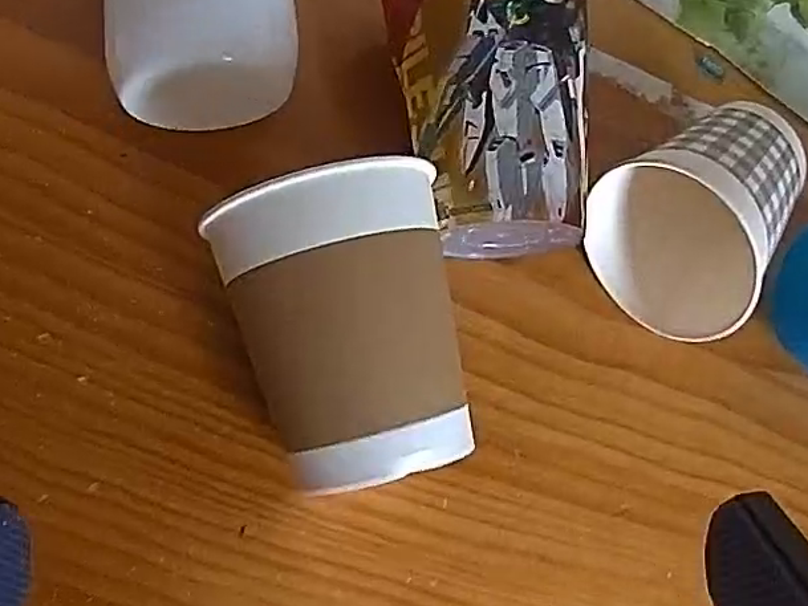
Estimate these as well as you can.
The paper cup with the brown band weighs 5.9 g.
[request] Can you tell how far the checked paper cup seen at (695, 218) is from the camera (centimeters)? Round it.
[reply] 27 centimeters
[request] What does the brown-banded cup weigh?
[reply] 5.9 g
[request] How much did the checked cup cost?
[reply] I can't tell its price from the photo.
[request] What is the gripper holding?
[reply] Nothing.
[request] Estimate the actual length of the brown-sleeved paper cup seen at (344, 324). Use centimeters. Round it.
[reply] 8 centimeters
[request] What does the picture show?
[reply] Several cups, including paper ones and one with a robot-like figure printed on it, are on a wooden surface, with dark gripper tips at the lower edges.
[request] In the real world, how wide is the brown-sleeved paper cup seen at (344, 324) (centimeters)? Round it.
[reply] 6 centimeters
